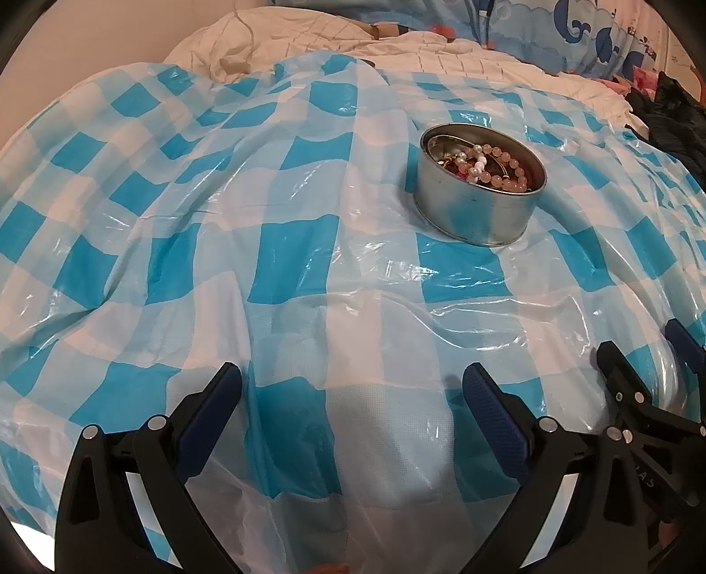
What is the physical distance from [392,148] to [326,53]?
0.27 metres

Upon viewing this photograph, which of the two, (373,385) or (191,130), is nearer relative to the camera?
(373,385)

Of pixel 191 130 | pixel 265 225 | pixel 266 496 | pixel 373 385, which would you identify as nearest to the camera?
pixel 266 496

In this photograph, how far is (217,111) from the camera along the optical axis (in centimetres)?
34.8

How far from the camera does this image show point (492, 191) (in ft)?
0.47

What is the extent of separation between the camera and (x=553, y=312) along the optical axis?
137 mm

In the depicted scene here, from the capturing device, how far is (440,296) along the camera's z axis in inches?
6.02

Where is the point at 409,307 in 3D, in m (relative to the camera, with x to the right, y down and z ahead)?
(0.030, 0.011, 0.147)

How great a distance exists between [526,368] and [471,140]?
185 millimetres

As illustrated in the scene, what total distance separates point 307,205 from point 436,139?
0.391 ft

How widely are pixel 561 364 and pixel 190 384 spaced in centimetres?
19.9

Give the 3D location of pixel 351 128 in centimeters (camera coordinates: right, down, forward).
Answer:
(-0.2, -15.2, 23.4)

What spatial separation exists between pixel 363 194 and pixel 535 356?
154 millimetres

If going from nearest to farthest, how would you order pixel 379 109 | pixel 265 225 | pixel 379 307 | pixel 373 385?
1. pixel 373 385
2. pixel 379 307
3. pixel 265 225
4. pixel 379 109

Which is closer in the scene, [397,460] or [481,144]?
[397,460]

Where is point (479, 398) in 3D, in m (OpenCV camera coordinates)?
(0.049, 0.043, 0.092)

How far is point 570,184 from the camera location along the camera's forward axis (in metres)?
0.19

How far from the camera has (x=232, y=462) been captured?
88mm

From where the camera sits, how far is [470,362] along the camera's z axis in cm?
12.6

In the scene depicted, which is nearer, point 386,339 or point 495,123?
point 386,339

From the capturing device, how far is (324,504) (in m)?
0.08

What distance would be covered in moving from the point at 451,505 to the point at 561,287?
14.9cm

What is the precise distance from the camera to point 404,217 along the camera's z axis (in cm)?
19.3
